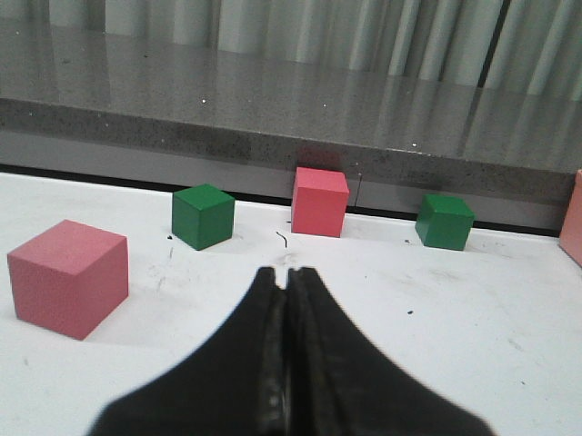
Query: Estimate how far from the lens the large pink cube at x=67, y=277 is. Answer in inches. Return JSON.
Result: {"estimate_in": 12.5}
Query: Would you say point x=315, y=260 lies more than 30in from where the camera is? Return JSON.
Result: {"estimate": false}
Query: Which one is more in the foreground, point x=477, y=305 or point x=168, y=153? Return JSON.
Result: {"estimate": "point x=477, y=305"}
